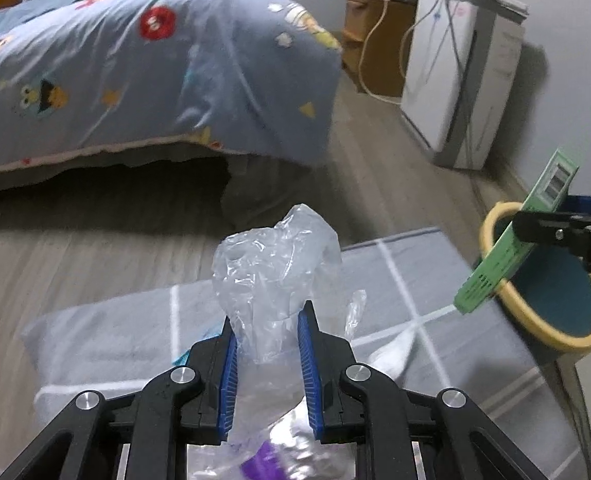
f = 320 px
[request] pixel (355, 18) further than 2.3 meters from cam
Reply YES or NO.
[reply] NO
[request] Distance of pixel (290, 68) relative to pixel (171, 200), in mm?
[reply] Looks like 455 millimeters.
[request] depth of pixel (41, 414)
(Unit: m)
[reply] The camera is 0.196 meters from pixel (41, 414).
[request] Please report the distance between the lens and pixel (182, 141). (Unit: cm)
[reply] Around 60.7 centimeters.
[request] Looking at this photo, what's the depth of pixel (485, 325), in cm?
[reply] It's roughly 30.6 centimeters from the lens.
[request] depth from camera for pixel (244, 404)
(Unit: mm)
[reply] I'd estimate 121 millimeters.
